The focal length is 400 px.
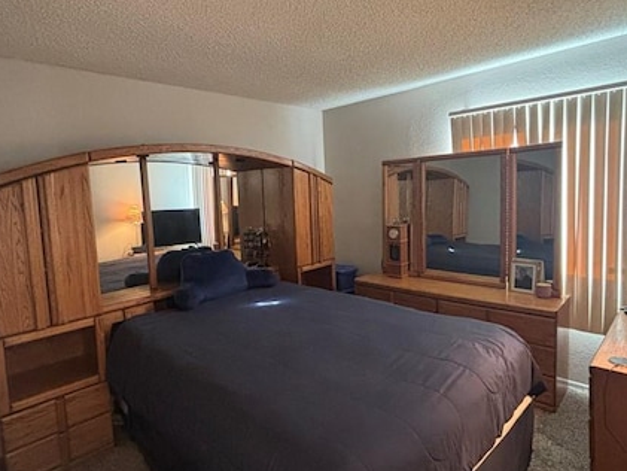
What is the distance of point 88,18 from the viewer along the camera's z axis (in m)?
1.91

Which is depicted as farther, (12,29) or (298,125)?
(298,125)

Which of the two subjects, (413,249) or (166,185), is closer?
(166,185)

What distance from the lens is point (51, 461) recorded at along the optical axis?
88.5 inches

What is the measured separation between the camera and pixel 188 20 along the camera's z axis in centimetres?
202

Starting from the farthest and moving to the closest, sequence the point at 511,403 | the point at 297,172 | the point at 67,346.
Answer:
the point at 297,172, the point at 67,346, the point at 511,403

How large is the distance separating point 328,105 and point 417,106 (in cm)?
96

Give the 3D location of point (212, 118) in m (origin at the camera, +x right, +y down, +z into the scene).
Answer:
(-0.90, -1.03, 3.45)

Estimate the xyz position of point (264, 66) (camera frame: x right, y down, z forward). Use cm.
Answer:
(-36, -121, 282)

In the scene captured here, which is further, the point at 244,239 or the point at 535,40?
the point at 244,239

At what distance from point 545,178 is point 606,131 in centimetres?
45

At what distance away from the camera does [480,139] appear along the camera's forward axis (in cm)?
335

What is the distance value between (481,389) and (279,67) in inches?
93.3

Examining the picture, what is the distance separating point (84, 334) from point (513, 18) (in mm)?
3239

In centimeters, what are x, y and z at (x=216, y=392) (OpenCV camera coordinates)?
(-42, 67, 171)

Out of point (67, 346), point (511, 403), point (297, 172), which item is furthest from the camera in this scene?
point (297, 172)

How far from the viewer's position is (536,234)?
10.3 ft

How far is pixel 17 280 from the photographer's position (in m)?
2.12

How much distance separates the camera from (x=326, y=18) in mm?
2101

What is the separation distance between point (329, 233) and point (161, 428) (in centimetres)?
242

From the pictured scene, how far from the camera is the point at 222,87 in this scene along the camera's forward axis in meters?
3.29

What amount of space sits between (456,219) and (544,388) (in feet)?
5.30

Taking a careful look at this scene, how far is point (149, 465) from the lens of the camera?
2305mm
